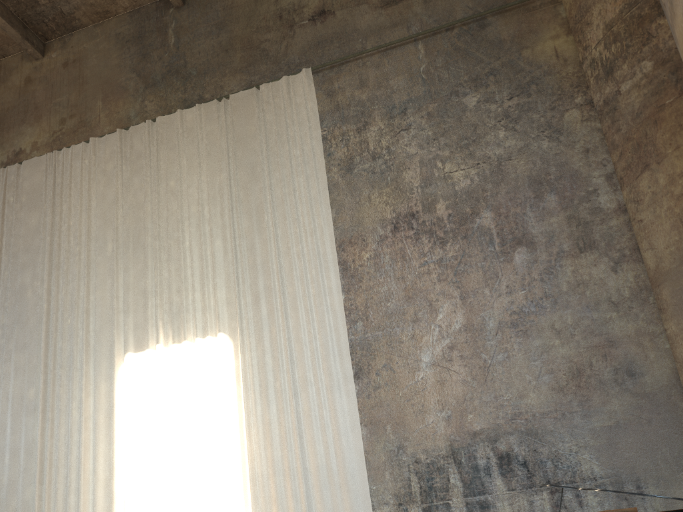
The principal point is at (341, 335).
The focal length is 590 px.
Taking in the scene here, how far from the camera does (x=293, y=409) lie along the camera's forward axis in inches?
318

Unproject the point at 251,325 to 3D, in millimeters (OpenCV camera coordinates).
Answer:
(-1327, -141, 8671)

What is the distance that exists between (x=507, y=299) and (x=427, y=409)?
1823 mm

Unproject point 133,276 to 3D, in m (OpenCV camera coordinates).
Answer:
(-3.39, -0.96, 9.53)

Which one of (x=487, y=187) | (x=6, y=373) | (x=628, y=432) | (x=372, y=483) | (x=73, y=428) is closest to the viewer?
(x=628, y=432)

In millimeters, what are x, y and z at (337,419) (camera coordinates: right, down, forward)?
(-49, 1135, 7875)

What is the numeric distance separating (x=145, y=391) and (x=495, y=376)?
513 cm

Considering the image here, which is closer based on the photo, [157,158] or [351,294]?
[351,294]

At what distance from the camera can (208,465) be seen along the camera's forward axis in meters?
8.25

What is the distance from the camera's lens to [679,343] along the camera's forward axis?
6975 millimetres

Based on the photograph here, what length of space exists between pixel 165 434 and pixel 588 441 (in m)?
5.75

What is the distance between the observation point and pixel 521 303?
778 cm

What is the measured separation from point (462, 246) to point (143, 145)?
5908 mm

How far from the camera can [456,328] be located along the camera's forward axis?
7942 millimetres

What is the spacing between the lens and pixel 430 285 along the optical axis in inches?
323

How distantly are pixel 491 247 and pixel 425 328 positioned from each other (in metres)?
1.45

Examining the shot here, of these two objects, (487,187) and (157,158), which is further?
(157,158)

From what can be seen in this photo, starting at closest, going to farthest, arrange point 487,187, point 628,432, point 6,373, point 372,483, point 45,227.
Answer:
1. point 628,432
2. point 372,483
3. point 487,187
4. point 6,373
5. point 45,227

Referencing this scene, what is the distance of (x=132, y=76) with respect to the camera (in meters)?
11.0

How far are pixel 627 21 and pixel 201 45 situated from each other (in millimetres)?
7094

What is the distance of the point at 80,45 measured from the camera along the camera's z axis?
11.6 metres

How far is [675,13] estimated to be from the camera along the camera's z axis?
181 inches
